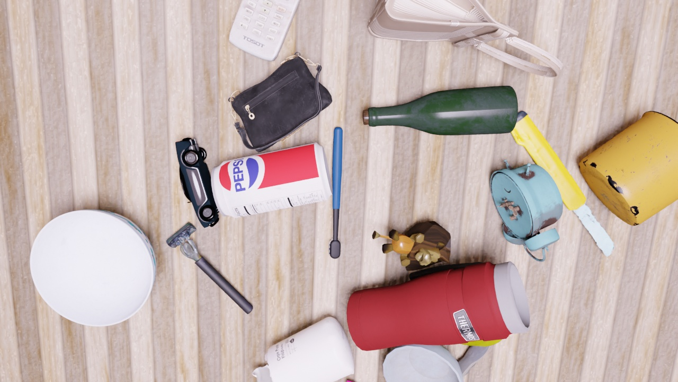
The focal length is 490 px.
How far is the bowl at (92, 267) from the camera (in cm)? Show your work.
Edges: (29, 266), (155, 266)
Physical size parallel to the image plane ≈ 15.7 cm
Apparent size = 155 - 29 = 126 px
Distance from the camera = focal length · physical size / apparent size = 490 · 15.7 / 126 = 61.1 cm
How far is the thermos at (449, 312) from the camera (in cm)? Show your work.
Edges: (347, 325), (526, 295)
Physical size parallel to the image plane ≈ 21.8 cm
Apparent size = √((526 - 347)² + (325 - 295)²) = 181 px
Distance from the camera = focal length · physical size / apparent size = 490 · 21.8 / 181 = 59.0 cm
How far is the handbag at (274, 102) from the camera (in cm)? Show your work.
Edges: (234, 126), (321, 69)
Physical size parallel to the image plane ≈ 12.2 cm
Apparent size = √((321 - 234)² + (126 - 69)²) = 104 px
Distance from the camera = focal length · physical size / apparent size = 490 · 12.2 / 104 = 57.5 cm
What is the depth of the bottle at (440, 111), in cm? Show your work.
Edges: (364, 116), (517, 110)
Physical size parallel to the image plane ≈ 18.1 cm
Apparent size = √((517 - 364)² + (116 - 110)²) = 153 px
Distance from the camera = focal length · physical size / apparent size = 490 · 18.1 / 153 = 58.0 cm
